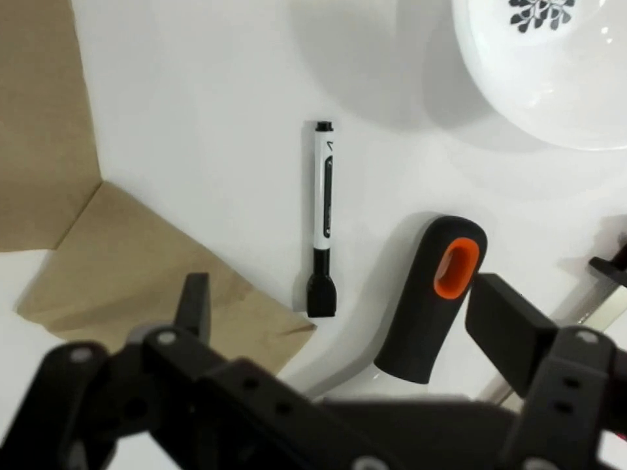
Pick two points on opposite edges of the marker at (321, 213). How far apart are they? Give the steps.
Real size ≈ 12.3 cm
Opposite edges: (321, 121), (321, 316)
Size in the image = 316 - 121 = 195 px
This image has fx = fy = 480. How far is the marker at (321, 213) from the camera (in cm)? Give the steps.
Distance from the camera = focal length * real size / size in the image = 480 * 12.3 / 195 = 30.3 cm
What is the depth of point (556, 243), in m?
0.31
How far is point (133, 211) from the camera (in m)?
0.29
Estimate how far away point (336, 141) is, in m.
0.28
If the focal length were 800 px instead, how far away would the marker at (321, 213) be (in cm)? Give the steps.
Distance from the camera = focal length * real size / size in the image = 800 * 12.3 / 195 = 50.5 cm
